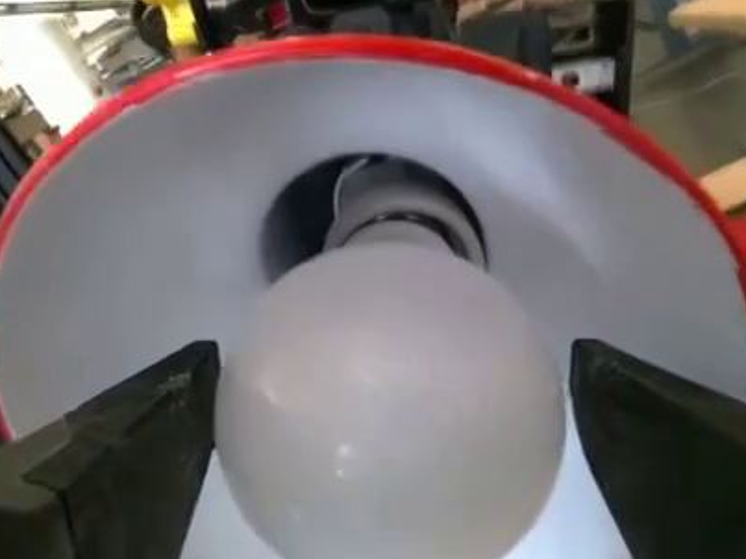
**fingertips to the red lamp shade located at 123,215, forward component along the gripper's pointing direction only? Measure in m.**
Around 0.006 m forward.

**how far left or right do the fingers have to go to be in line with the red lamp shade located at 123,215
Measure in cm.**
5.0 cm to the left or so.

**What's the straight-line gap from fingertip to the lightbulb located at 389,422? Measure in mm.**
I estimate 23 mm.

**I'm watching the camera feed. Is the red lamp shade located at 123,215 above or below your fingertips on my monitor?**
The red lamp shade located at 123,215 appears above the fingertips in the picture.

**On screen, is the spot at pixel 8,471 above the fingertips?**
No.

